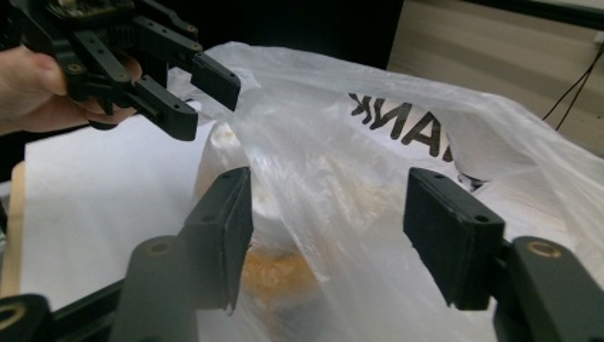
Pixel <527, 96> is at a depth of 126.7cm.
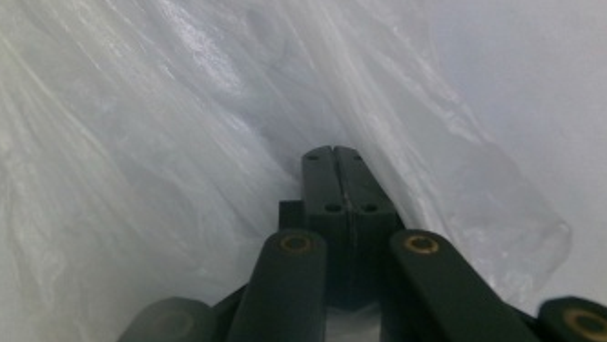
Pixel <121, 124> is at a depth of 10.5cm.
